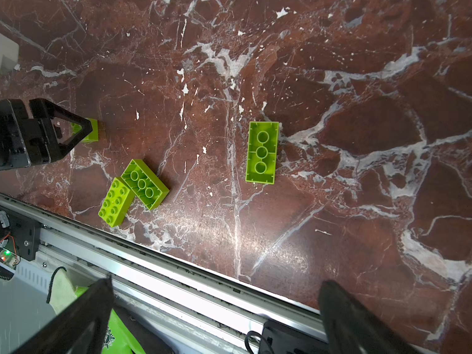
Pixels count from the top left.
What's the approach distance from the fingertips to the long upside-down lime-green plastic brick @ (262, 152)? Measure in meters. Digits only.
0.158

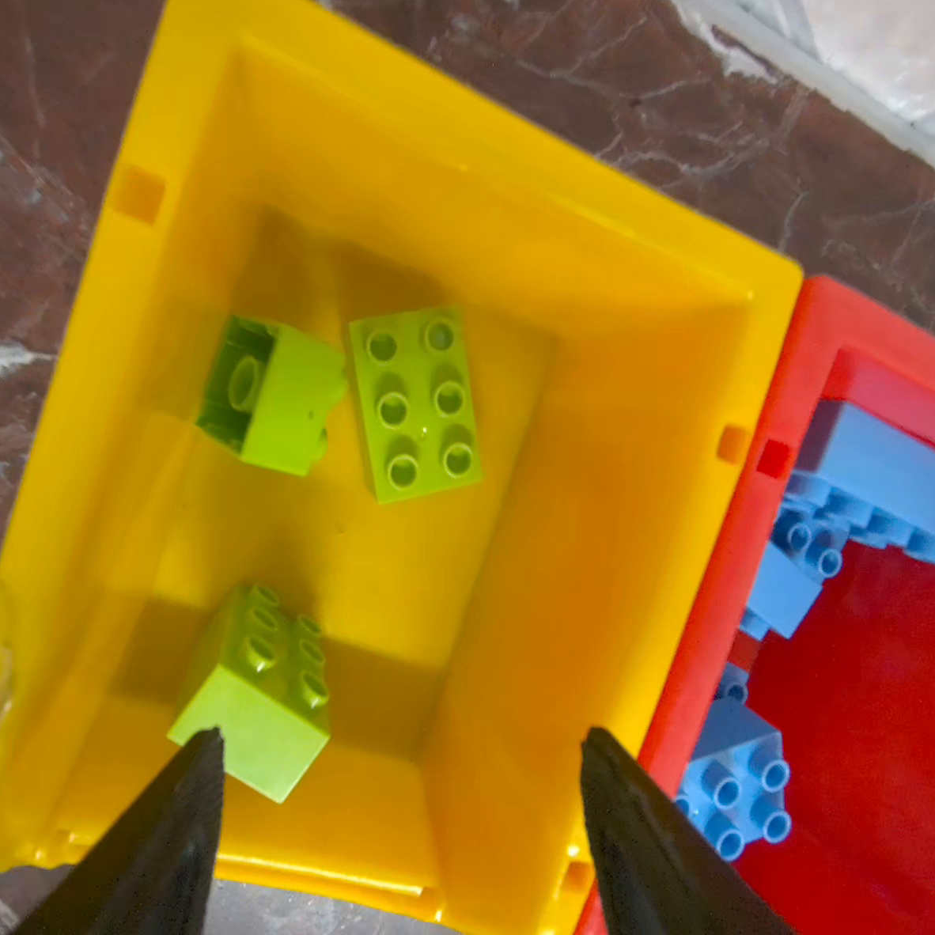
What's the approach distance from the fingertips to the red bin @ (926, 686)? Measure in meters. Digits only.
0.049

